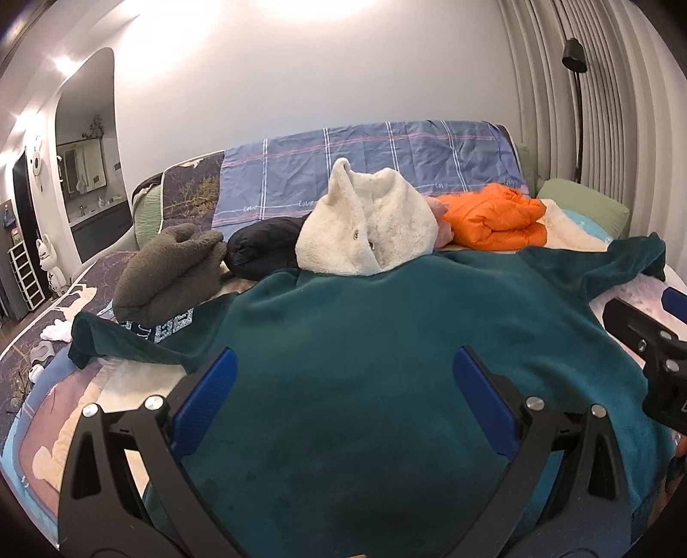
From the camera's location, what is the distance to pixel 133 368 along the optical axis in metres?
0.299

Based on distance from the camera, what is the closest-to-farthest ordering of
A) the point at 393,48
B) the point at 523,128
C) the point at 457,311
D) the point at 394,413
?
the point at 394,413, the point at 457,311, the point at 393,48, the point at 523,128

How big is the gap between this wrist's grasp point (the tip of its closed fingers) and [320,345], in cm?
17.9

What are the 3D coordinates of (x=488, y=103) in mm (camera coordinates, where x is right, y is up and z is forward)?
(881, 1030, 1178)

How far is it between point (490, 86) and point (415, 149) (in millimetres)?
791

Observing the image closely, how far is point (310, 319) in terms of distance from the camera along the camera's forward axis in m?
0.343

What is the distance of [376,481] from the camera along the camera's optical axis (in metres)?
0.156

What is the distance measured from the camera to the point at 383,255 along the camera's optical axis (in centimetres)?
40.2

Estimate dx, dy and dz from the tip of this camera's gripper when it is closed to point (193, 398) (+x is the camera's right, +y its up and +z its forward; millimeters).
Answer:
(-51, -8, -58)

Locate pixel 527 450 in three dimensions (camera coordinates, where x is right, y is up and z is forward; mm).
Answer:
(48, -47, 45)

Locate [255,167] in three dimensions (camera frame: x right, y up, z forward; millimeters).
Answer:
(-422, 506, 1149)

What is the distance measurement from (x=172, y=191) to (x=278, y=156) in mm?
641

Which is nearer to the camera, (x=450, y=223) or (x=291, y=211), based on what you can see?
(x=450, y=223)

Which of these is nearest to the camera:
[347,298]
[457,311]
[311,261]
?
[457,311]

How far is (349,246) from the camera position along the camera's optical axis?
1.353 feet

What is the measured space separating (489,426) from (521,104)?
191.4 cm

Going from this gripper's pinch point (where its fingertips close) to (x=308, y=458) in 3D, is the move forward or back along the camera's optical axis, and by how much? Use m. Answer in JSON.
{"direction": "forward", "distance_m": 0.050}

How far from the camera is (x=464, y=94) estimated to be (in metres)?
1.162

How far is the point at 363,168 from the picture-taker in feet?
3.695

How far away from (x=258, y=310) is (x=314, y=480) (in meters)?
0.248

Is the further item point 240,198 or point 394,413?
point 240,198

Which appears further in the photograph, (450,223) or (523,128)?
(523,128)

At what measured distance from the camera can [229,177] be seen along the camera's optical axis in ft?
3.763

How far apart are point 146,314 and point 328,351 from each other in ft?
1.213

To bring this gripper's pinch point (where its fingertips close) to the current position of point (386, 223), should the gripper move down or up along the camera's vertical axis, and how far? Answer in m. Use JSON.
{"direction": "up", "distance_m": 0.116}

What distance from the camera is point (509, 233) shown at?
0.453 metres

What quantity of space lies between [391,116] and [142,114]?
1.627m
